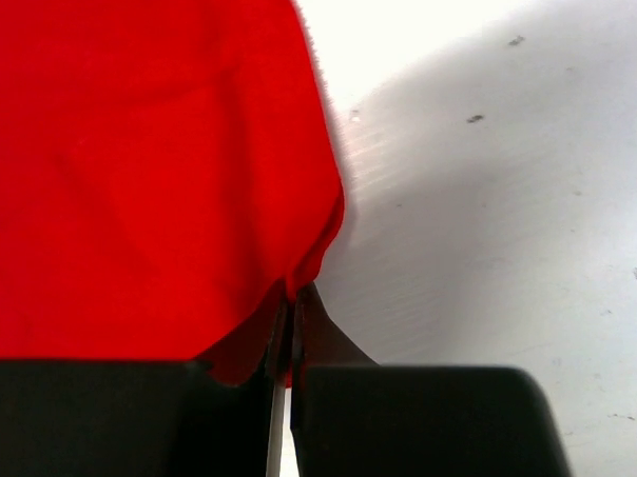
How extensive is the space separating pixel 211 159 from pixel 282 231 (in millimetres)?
33

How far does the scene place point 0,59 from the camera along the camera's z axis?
133mm

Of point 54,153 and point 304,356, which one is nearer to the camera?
point 304,356

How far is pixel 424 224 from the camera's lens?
0.136 meters

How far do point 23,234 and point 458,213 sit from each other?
162 mm

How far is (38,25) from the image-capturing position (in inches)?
5.00

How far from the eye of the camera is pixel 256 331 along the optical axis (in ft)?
0.313

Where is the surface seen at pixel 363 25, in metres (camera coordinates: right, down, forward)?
(0.013, -0.060, 0.117)

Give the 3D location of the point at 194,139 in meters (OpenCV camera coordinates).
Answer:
(-0.040, -0.032, 0.135)

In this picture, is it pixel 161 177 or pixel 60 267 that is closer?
pixel 161 177

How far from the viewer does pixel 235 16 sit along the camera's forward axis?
119 millimetres

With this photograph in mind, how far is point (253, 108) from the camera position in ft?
0.415

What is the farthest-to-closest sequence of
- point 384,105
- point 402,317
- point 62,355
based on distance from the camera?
point 62,355
point 402,317
point 384,105

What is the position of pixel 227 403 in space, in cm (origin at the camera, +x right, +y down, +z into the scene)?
(-1.0, 1.8, 4.4)

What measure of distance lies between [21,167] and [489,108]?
16.0 cm

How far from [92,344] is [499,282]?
0.165 metres

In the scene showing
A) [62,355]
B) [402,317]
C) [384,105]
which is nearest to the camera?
[384,105]

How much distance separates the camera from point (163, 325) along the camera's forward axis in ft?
0.539

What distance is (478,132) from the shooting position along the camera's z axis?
12.3cm

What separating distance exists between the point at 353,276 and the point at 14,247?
135 mm

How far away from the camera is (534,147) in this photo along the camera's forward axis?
123 mm

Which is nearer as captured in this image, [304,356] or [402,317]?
[304,356]

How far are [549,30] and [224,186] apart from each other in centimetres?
10.5
